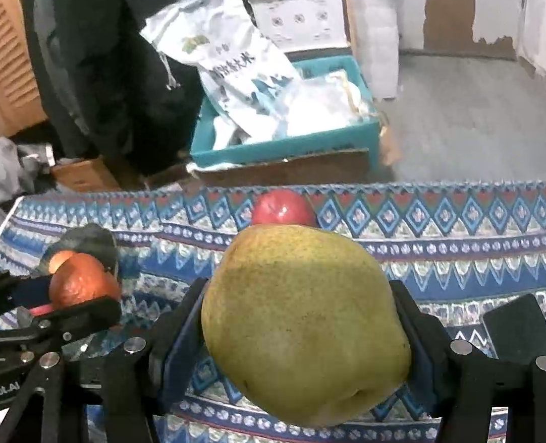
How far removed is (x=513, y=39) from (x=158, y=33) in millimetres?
1742

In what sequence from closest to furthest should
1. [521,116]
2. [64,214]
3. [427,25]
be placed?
1. [64,214]
2. [521,116]
3. [427,25]

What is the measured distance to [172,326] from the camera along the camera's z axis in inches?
3.49

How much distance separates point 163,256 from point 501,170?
0.984 meters

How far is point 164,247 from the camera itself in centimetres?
38.9

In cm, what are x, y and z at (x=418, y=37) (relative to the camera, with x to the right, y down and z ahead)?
(72.9, -94.0, 125.5)

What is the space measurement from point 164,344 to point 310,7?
732mm

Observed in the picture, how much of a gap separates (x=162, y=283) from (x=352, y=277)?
32.1 cm

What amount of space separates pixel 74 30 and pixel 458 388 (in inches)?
29.41

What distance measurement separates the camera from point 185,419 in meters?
0.267

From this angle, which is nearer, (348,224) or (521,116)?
(348,224)

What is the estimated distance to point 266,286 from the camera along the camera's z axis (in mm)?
87

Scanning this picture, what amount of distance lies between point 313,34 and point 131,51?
425 mm

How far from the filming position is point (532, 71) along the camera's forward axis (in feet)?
3.434

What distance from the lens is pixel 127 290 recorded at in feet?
1.276

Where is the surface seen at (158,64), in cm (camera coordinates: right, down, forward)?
(-26.6, -35.0, 60.9)

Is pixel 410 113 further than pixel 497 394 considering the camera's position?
Yes

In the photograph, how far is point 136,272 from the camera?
1.331 feet

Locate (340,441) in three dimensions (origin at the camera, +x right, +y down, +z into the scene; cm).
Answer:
(5.7, 20.5, 23.1)

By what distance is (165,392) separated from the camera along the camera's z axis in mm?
71

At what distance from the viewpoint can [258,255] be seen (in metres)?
0.096

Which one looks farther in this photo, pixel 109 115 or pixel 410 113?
pixel 410 113

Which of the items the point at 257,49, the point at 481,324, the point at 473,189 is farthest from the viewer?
the point at 257,49
